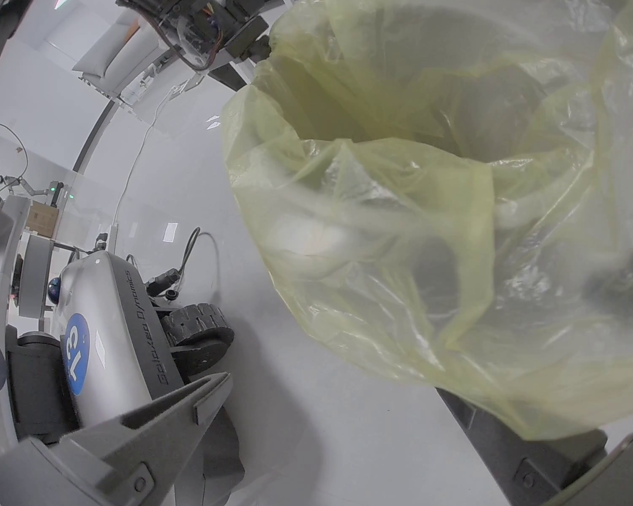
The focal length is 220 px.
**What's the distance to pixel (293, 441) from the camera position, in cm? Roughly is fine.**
Approx. 28cm

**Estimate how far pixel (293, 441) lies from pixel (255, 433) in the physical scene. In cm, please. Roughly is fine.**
Approx. 8cm

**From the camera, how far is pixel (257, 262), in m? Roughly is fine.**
Approx. 0.39m

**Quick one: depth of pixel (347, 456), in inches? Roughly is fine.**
Approx. 10in

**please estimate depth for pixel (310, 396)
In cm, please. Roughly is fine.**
Approx. 29cm

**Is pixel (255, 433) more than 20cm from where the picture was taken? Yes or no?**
Yes

